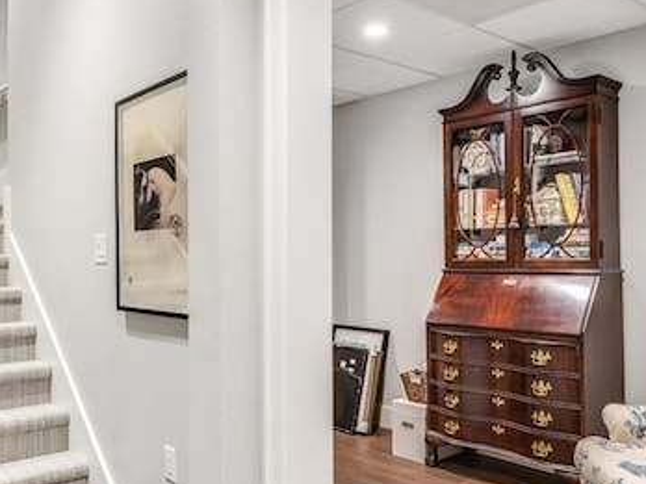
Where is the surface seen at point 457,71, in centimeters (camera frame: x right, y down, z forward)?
(80, -102, 401)

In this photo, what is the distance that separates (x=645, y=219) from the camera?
334cm

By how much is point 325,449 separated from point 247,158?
89 centimetres

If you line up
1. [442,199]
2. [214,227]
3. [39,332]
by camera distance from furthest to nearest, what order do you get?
[442,199] → [39,332] → [214,227]

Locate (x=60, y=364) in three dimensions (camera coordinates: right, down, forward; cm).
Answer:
(-126, 59, 309)

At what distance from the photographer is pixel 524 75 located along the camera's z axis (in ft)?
12.3

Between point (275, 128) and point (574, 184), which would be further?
point (574, 184)

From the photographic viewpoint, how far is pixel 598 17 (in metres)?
3.16

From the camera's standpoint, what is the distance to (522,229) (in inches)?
136

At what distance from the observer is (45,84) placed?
10.8 feet

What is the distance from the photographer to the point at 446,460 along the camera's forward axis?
375cm

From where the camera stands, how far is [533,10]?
3.02 m

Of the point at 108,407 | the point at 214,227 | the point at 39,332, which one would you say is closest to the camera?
the point at 214,227

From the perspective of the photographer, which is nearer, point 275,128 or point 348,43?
point 275,128

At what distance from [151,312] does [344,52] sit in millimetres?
1946

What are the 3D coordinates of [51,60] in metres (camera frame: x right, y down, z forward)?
(-1.35, -0.90, 3.22)

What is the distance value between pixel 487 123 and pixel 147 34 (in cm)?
194

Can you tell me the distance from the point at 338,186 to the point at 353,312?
93 cm

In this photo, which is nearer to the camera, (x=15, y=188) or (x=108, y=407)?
(x=108, y=407)

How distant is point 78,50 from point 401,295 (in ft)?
8.21

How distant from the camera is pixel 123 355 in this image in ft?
8.63

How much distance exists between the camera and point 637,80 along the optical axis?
131 inches

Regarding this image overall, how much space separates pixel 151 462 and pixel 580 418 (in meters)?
1.93
